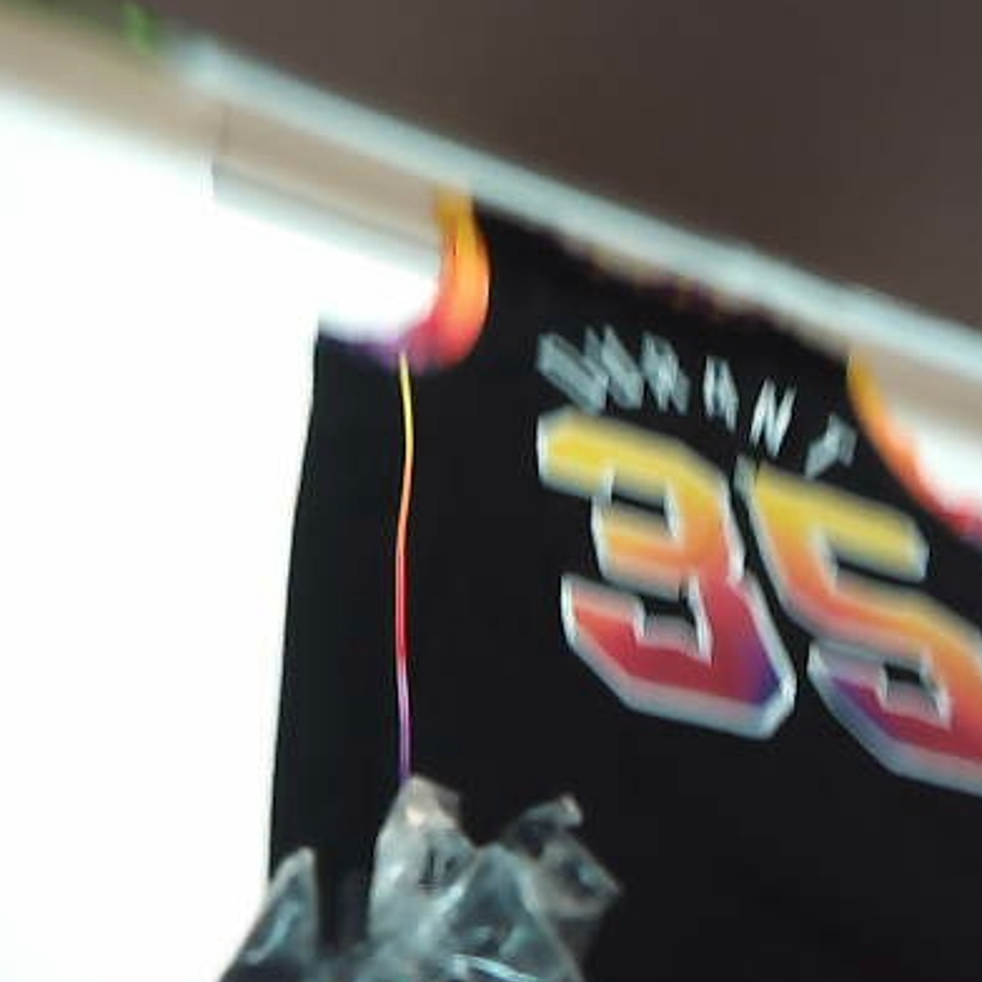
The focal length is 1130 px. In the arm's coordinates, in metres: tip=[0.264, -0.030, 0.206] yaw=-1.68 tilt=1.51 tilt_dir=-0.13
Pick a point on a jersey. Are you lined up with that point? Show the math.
Jersey: pixel (745, 735)
Going straight down, the gripper lands: below the picture
Offset right in the picture ≈ 0.196 m
Offset up in the picture ≈ 0.241 m
Picture right, in the arm's axes = (cos(yaw), sin(yaw)) = (cos(-1.68), sin(-1.68)) = (-0.109, -0.994)
Picture up, in the arm's axes = (-sin(yaw), cos(yaw)) = (0.994, -0.109)
Move = offset right · picture right + offset up · picture up = 0.196 · (-0.109, -0.994) + 0.241 · (0.994, -0.109) = (0.218, -0.221) m
New position = tip + move = (0.264, -0.030) + (0.218, -0.221) = (0.482, -0.251) m
Length of the move = √(0.218² + (-0.221)²) = 0.310 m
Lined up (within 0.02 m)? 0.310 ≥ 0.02, so no
